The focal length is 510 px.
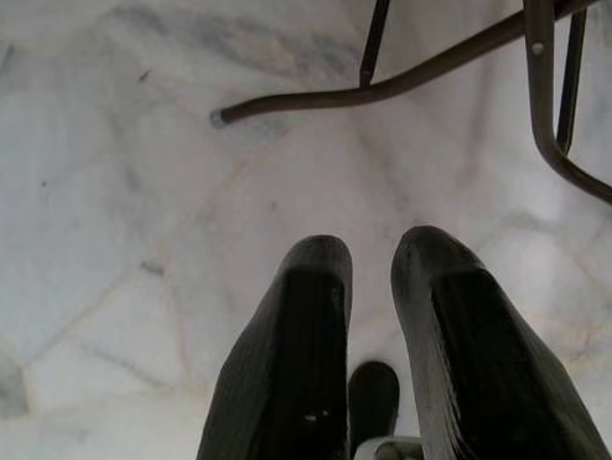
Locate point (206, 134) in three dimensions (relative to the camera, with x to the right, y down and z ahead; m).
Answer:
(-0.141, -0.136, 0.722)

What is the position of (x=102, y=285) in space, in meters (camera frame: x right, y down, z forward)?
(-0.270, 0.074, 0.687)

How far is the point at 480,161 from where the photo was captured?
71.4cm

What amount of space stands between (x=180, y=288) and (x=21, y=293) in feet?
0.682

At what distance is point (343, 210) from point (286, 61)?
0.799 ft

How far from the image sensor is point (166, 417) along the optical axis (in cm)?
66.0

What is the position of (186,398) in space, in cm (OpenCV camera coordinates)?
(-15.3, 21.8, 66.3)

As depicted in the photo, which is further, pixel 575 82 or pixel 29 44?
pixel 29 44

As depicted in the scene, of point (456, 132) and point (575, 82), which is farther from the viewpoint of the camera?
point (456, 132)

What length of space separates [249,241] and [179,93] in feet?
0.796

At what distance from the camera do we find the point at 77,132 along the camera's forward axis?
72.9 centimetres

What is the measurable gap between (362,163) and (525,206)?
243 millimetres

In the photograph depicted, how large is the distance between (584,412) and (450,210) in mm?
663

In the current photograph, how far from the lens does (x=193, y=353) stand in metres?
0.672

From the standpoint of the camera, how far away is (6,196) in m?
0.711

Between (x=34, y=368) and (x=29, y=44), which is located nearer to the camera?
(x=34, y=368)

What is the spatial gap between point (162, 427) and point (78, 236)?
0.277 meters

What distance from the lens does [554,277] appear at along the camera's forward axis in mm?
685

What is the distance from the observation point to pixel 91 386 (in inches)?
26.23

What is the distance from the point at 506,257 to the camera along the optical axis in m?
0.689

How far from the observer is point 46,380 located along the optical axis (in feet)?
2.191
